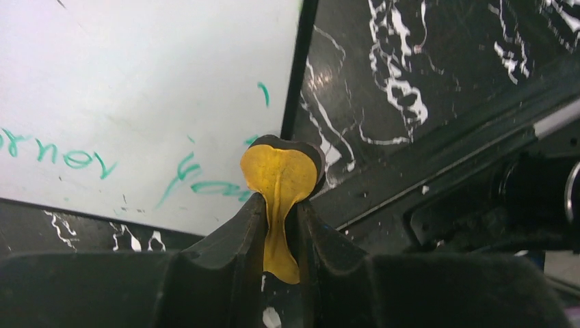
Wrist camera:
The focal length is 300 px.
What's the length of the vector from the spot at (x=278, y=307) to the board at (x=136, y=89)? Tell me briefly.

The distance is about 18.5 centimeters.

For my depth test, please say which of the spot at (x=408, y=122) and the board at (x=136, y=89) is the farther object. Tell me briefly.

The spot at (x=408, y=122) is farther.

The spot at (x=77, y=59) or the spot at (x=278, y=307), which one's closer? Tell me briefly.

The spot at (x=77, y=59) is the nearer one.

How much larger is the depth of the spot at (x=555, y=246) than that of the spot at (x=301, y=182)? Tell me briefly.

The spot at (x=555, y=246) sits 7.9 centimeters further back.

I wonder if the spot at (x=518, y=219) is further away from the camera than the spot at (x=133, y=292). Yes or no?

yes

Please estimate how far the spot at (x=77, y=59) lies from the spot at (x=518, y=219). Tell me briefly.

About 29.7 centimeters apart.

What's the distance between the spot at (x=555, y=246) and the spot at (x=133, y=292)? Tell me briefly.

It's about 26.9 centimeters.

